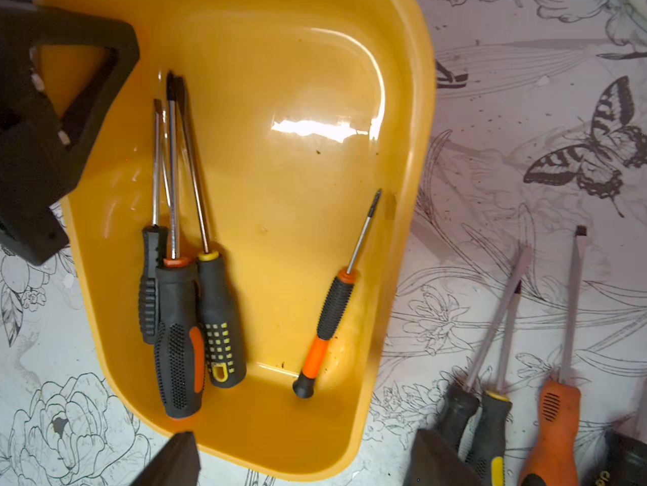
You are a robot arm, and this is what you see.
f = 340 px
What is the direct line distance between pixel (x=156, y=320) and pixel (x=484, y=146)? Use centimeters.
25.4 cm.
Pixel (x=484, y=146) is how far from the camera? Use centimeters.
25.7 cm.
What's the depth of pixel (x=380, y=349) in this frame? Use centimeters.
15.3 cm.
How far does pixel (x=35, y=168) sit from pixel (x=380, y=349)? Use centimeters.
14.4 cm.
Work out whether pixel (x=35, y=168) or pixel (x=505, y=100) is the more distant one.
Pixel (x=505, y=100).
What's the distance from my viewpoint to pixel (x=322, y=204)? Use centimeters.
20.3 cm.
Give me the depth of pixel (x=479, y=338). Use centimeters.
24.6 cm.
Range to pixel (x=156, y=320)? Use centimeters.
21.2 cm.
